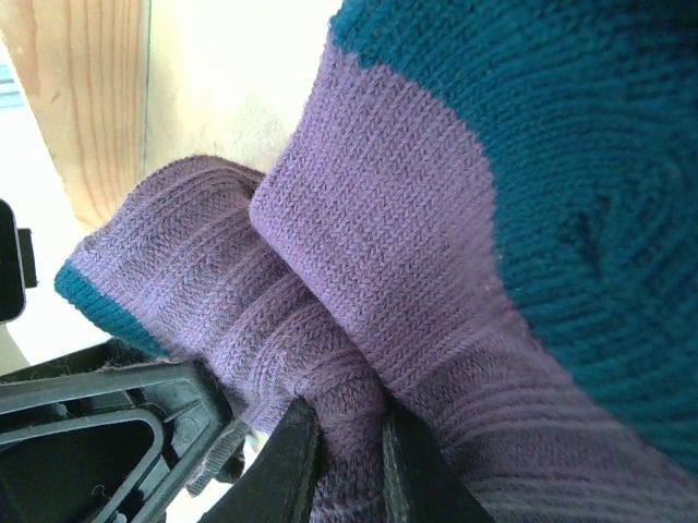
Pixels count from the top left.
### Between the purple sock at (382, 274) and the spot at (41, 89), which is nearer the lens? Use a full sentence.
Looking at the spot at (41, 89) and the purple sock at (382, 274), what sits nearer the lens is the purple sock at (382, 274).

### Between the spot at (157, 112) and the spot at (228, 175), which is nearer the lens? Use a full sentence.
Looking at the spot at (228, 175) and the spot at (157, 112), what sits nearer the lens is the spot at (228, 175).

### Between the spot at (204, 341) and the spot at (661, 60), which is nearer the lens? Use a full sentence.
Looking at the spot at (661, 60) and the spot at (204, 341), what sits nearer the lens is the spot at (661, 60).

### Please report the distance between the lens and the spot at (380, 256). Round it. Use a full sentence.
Relative to the camera, the spot at (380, 256) sits at a depth of 0.07 m.

